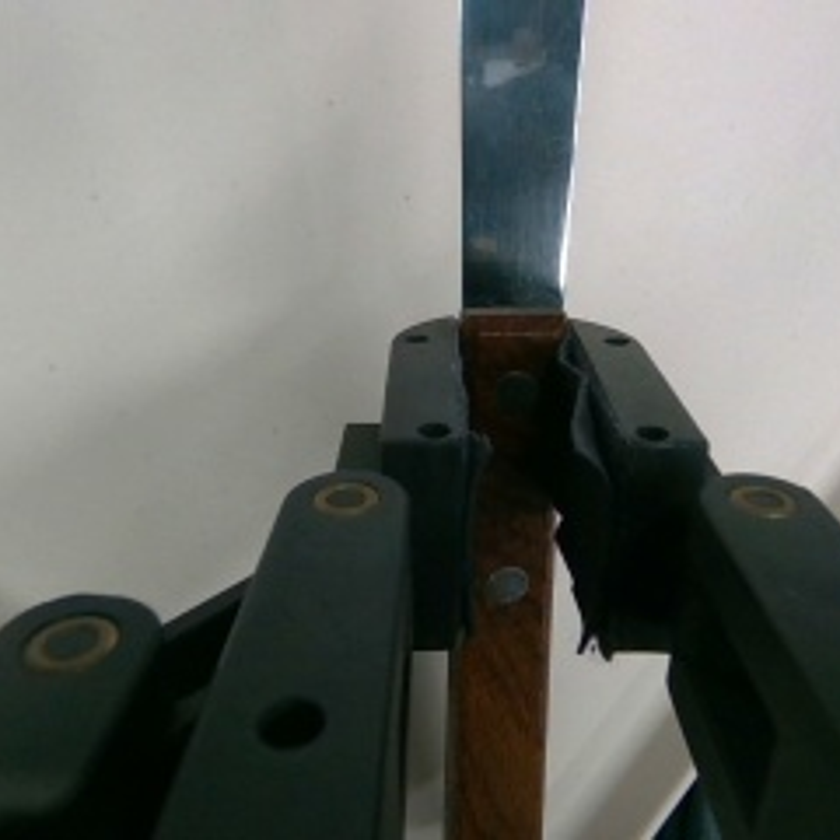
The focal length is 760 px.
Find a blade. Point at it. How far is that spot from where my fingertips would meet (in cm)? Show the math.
Where the fingertips would meet: pixel (523, 434), depth ~ 11.2 cm
Blade: pixel (519, 159), depth ~ 9.6 cm
Forward = object depth - fingertip depth = 9.6 - 11.2 = -1.6 cm
Right of the fingertips ~ -0.2 cm
Down from the fingertips ~ -3.5 cm
Distance = sqrt(forward**2 + right**2 + down**2) = sqrt((-1.6)**2 + (-0.2)**2 + (-3.5)**2) = 3.9 cm
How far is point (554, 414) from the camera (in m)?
0.102
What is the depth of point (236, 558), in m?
0.120
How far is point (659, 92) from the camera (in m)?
0.144
